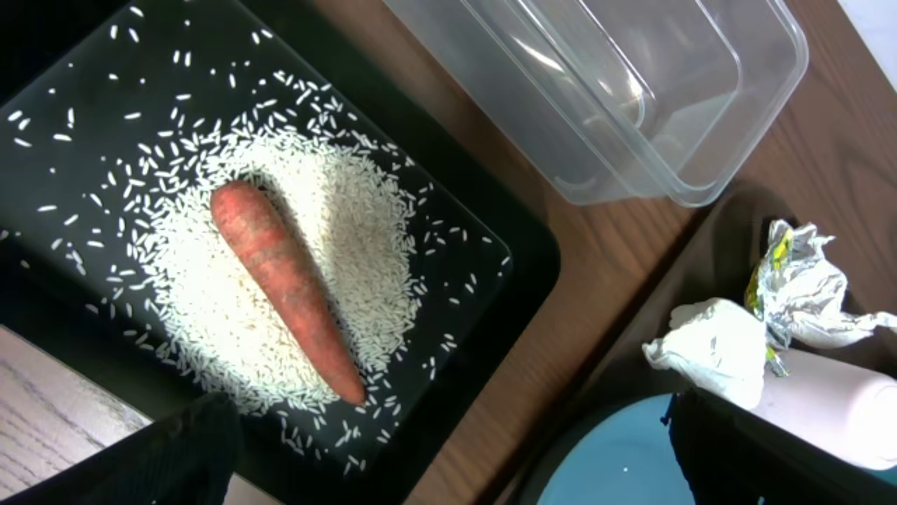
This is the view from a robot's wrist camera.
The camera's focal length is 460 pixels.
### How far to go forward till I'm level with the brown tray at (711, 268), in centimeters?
23.0

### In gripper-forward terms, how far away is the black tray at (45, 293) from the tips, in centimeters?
10.7

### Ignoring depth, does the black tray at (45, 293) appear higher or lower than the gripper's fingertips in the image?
higher

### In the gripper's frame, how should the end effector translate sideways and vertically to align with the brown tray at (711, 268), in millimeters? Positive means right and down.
[195, 88]

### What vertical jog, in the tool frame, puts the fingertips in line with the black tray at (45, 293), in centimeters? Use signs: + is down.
3.6

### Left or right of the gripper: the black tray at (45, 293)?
left

